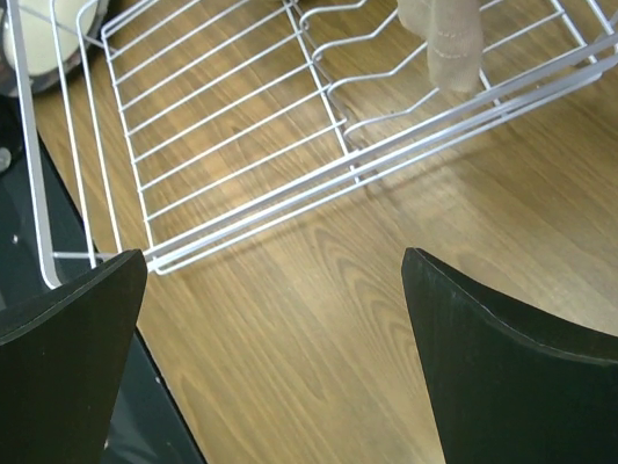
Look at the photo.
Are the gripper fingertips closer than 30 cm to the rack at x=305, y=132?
yes
